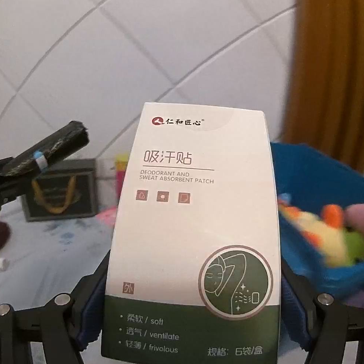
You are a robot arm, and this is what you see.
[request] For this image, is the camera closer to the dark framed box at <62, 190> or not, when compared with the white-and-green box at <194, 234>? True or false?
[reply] False
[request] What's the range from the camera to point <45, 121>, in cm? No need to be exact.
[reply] ~70 cm
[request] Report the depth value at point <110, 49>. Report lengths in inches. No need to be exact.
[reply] ~26 in
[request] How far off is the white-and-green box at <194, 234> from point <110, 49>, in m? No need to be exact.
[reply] ~0.77 m
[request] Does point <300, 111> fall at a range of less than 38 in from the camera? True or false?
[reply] True
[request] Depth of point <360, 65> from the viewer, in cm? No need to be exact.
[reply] ~62 cm
